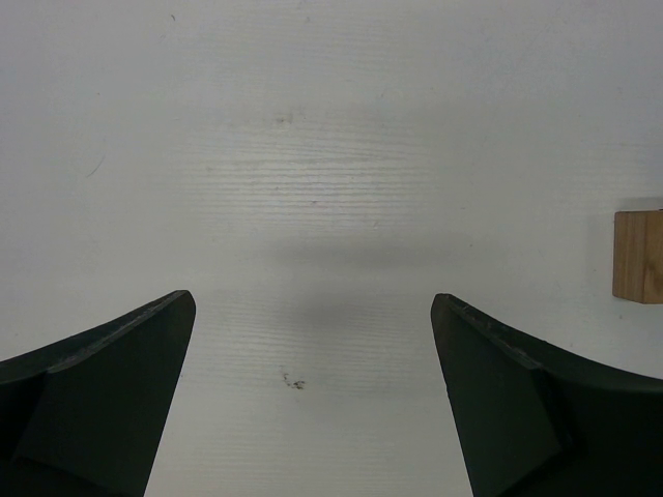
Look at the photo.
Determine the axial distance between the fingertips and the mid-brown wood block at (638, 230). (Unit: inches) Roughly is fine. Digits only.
4

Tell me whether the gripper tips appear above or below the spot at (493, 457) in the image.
above

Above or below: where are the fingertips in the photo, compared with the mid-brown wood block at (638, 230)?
below

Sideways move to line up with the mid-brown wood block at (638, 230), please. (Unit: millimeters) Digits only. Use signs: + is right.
201

